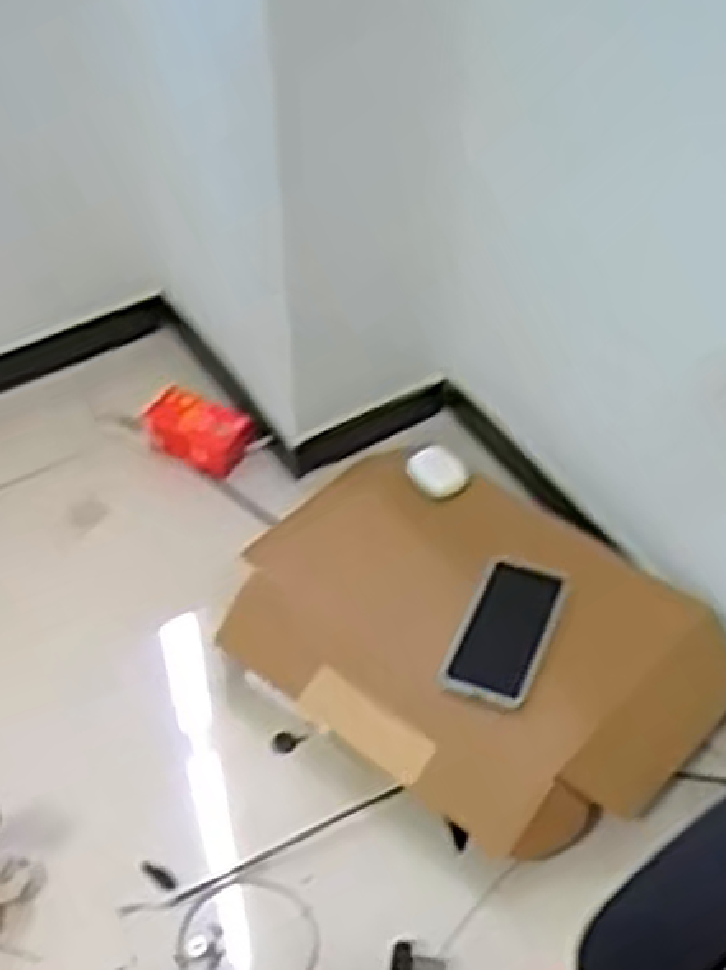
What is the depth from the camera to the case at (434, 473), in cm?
130.9
